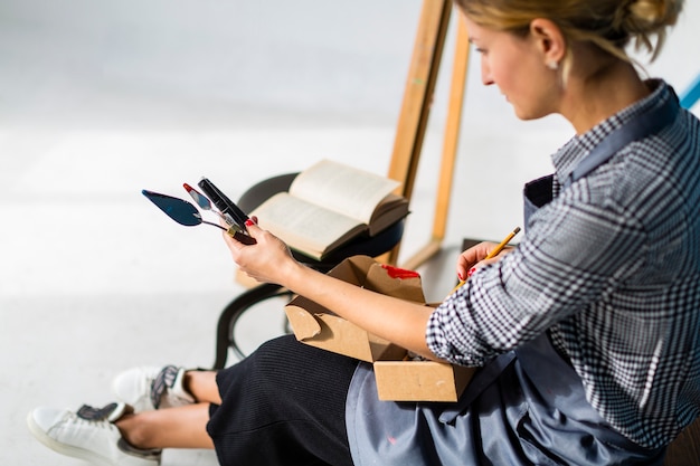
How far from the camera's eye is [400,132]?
2.30 m

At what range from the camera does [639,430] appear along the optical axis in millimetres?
1250

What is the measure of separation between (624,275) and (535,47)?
319 millimetres

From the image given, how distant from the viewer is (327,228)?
1891 millimetres

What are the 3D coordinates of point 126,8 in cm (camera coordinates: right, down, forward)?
(-115, -116, 450)

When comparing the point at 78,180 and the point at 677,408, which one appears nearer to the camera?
the point at 677,408

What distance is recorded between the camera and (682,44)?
13.2 feet

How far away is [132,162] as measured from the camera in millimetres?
3324

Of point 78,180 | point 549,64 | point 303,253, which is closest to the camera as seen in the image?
point 549,64

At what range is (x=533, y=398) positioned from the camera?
1325mm

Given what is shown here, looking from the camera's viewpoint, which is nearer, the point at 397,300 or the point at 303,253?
the point at 397,300

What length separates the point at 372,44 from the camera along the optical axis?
4.54 meters

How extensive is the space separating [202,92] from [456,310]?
9.73 ft

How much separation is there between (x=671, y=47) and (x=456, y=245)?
178cm

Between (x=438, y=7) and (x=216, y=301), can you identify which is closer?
(x=438, y=7)

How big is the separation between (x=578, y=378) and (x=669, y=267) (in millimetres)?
236

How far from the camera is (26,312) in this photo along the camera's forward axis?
253cm

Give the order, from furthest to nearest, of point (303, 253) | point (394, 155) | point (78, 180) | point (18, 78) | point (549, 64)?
point (18, 78), point (78, 180), point (394, 155), point (303, 253), point (549, 64)

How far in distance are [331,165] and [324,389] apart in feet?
2.48

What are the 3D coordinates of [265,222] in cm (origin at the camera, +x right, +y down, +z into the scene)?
(-18, -2, 189)

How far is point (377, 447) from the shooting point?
138 cm

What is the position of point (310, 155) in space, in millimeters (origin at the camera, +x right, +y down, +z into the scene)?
(-162, -314, 3551)

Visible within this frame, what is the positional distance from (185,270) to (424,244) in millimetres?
839
